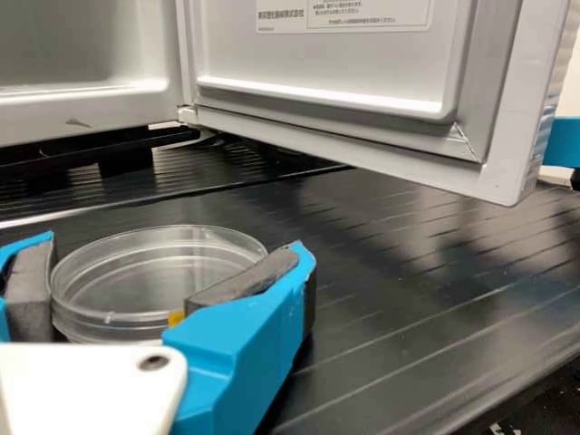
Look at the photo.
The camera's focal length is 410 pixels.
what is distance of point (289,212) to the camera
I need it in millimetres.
302 mm.
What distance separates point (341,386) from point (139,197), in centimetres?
24.6 cm.
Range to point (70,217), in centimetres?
29.5 cm.
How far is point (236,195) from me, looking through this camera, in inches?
13.2 in.
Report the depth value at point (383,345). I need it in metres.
0.171 m.
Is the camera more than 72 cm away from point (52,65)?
No.
